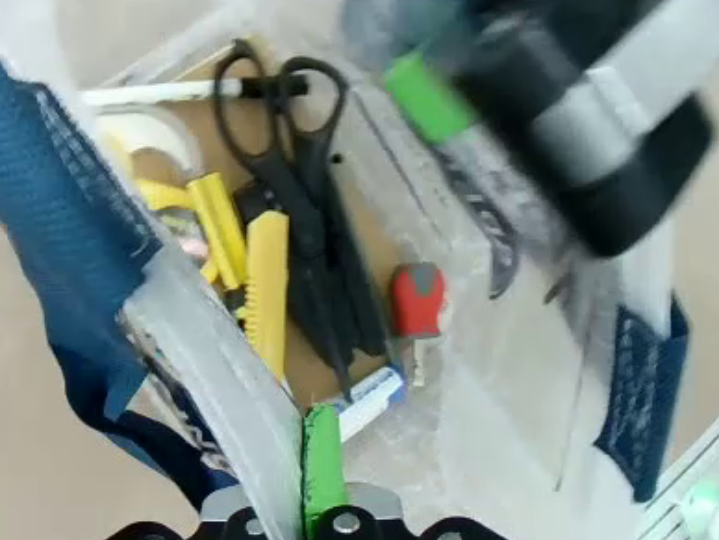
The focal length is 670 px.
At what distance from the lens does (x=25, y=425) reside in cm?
35.3

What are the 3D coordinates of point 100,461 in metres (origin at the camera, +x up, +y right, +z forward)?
(-0.114, -0.153, 0.366)

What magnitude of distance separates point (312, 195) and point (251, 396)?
27.7 centimetres

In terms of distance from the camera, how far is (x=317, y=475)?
118 millimetres

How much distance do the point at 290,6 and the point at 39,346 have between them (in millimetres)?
260

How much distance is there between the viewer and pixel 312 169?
1.291ft

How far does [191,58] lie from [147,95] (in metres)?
0.036

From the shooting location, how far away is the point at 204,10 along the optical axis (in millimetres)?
385

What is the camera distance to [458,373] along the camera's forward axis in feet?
1.420

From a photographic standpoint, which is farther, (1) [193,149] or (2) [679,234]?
(2) [679,234]

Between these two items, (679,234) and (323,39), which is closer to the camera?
(323,39)

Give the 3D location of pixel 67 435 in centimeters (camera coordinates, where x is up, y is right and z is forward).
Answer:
(-9.8, -17.1, 36.0)

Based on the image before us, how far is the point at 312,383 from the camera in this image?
0.397 meters

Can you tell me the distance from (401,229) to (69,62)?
23.0cm

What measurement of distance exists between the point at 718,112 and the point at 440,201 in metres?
0.290

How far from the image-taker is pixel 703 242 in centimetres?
50.5

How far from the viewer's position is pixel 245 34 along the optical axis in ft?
1.292

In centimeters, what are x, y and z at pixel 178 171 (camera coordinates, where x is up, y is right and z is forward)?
(5.7, -10.4, 37.4)

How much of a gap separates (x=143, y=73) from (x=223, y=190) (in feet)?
0.292

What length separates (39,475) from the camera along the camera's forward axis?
1.163ft
